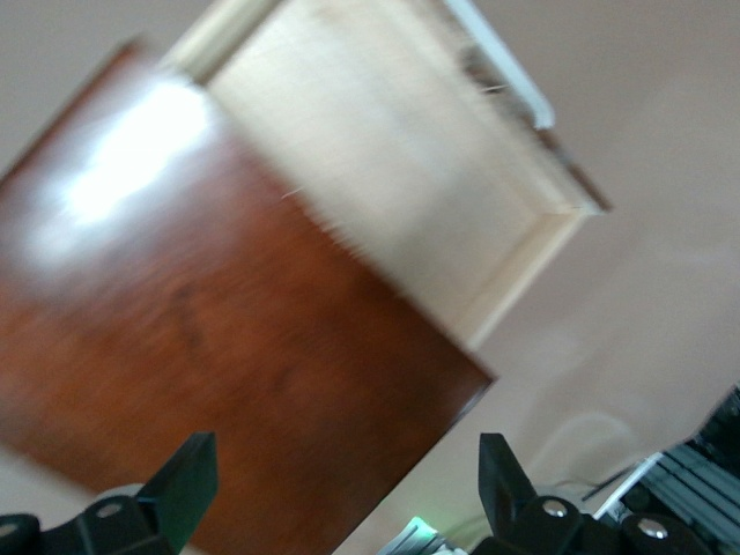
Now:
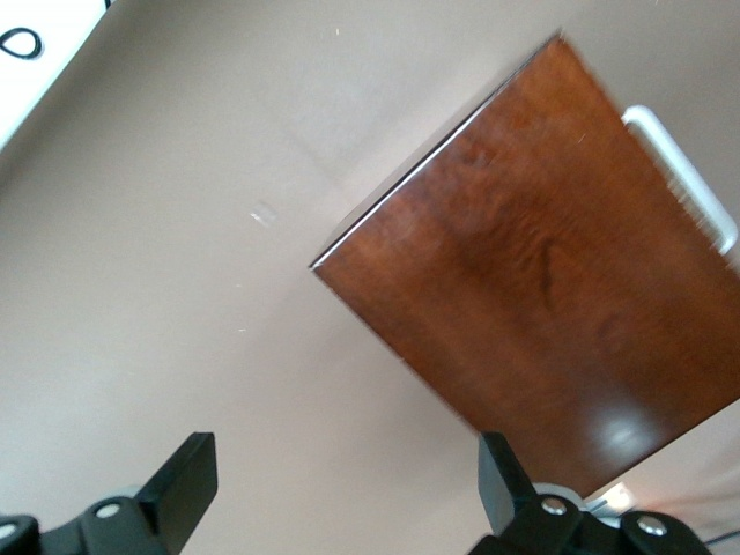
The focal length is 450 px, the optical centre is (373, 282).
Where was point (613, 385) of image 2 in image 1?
[309, 444]
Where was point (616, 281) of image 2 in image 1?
[279, 327]
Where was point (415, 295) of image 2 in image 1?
[21, 379]
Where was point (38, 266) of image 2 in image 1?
out of view
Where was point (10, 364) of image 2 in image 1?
out of view
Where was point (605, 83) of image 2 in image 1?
hidden
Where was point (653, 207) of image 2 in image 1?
[300, 239]
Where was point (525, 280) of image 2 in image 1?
[166, 341]
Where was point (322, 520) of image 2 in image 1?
out of view
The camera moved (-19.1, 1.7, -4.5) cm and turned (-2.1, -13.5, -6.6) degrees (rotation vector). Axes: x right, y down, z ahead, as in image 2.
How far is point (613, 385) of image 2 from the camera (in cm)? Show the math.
Same point in image 1: (309, 444)
Lens distortion: small
Without the rotation = (309, 444) rotated by (2.1, 13.5, 6.6) degrees = (399, 422)
Parallax in x = 399 − 613 = -214 px
Pixels from centre = 399 − 373 = 26 px
Depth = (focal length × move right − pixels from centre × move ahead) / parallax = (450 × (-19.1) − 26 × (-4.5)) / (-214) = (-8595 − (-117)) / (-214) = -8478 / (-214) = 39.6 cm
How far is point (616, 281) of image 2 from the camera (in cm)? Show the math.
Same point in image 1: (279, 327)
Lens distortion: small
Without the rotation = (279, 327) rotated by (2.1, 13.5, 6.6) degrees = (383, 305)
Parallax in x = 383 − 616 = -233 px
Pixels from centre = 383 − 373 = 10 px
Depth = (focal length × move right − pixels from centre × move ahead) / parallax = (450 × (-19.1) − 10 × (-4.5)) / (-233) = (-8595 − (-45)) / (-233) = -8550 / (-233) = 36.7 cm
